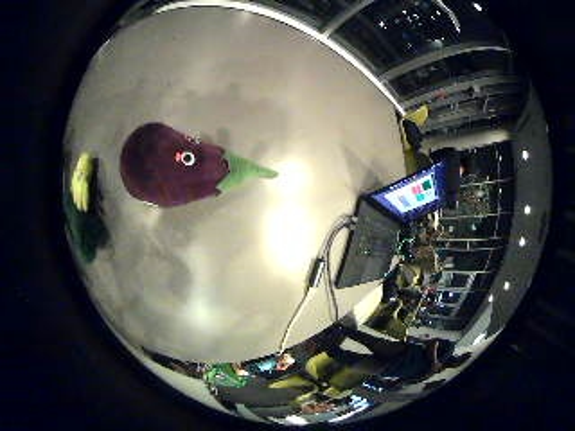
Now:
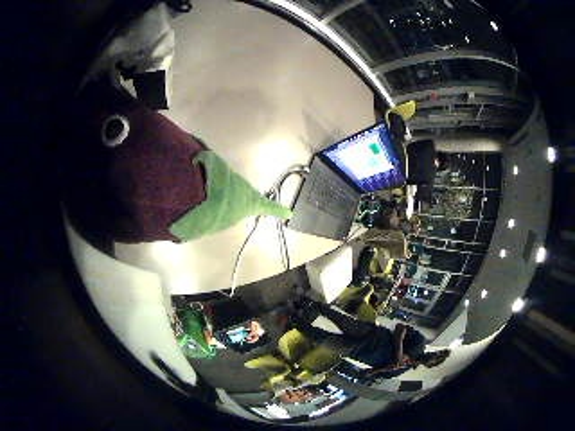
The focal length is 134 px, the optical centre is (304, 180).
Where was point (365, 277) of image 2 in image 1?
[394, 293]
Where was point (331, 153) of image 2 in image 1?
[379, 196]
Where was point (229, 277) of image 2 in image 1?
[279, 340]
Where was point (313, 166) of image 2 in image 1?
[360, 213]
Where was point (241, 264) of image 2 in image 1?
[291, 332]
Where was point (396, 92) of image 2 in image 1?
[402, 97]
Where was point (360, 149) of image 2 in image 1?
[411, 189]
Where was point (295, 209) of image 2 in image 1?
[345, 267]
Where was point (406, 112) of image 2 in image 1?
[420, 118]
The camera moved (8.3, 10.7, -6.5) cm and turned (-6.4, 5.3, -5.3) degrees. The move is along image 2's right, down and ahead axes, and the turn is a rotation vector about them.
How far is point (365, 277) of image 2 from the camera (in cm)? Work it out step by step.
Same point in image 1: (394, 293)
Lens distortion: too large to triangulate
Estimated depth ≈ 187.0 cm
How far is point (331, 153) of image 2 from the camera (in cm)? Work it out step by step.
Same point in image 1: (379, 196)
Lens distortion: too large to triangulate
Estimated depth ≈ 41.7 cm
